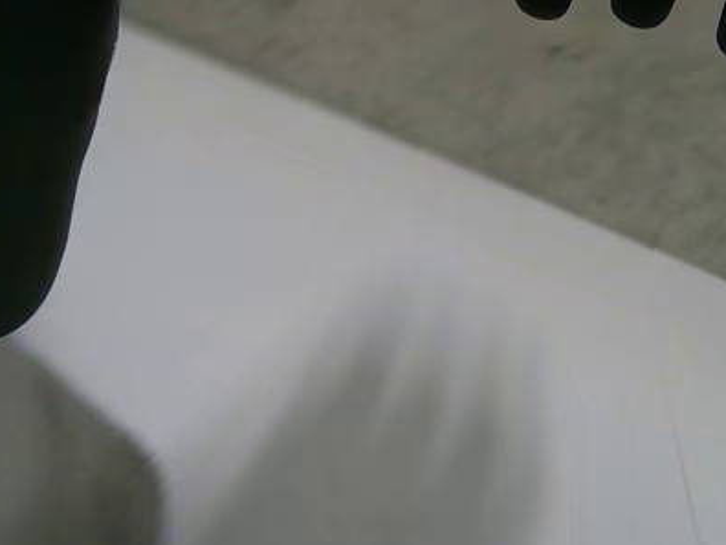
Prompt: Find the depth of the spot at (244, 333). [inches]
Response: Maybe 12.0 inches.

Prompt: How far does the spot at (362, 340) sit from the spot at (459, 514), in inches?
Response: It's about 4.0 inches.

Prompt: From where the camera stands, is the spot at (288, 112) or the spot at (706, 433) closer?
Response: The spot at (706, 433) is in front.

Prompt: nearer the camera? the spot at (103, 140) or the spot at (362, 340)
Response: The spot at (362, 340) is closer.

